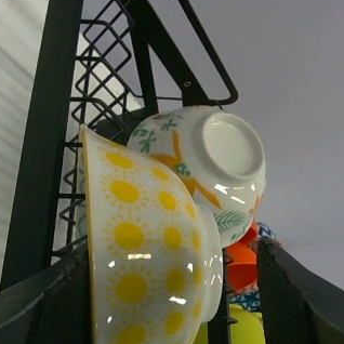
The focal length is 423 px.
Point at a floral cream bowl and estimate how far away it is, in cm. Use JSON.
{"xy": [209, 164], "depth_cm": 29.8}
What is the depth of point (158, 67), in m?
0.374
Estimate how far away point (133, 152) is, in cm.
15.8
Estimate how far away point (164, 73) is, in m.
0.380
